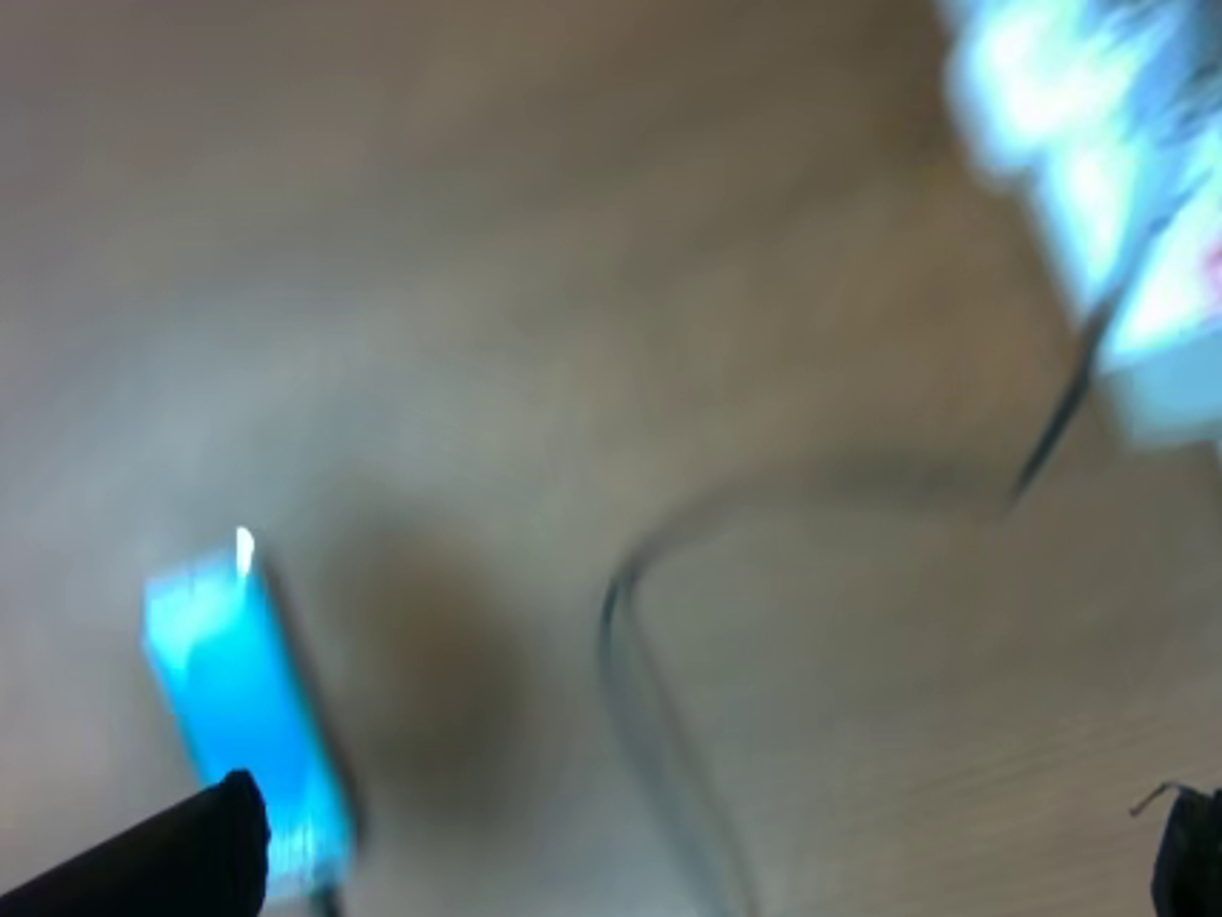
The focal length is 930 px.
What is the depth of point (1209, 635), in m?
0.33
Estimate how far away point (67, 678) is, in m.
0.45
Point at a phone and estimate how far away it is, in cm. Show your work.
Location: (224, 667)
Edge pixels: (189, 566), (308, 893)
Span in the image = √((308 − 189)² + (893 − 566)²) = 348 px
Actual span ≈ 16.1 cm
Depth = focal length × actual span ÷ span in the image = 930 × 16.1 ÷ 348 = 43.0 cm
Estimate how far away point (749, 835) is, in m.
0.38
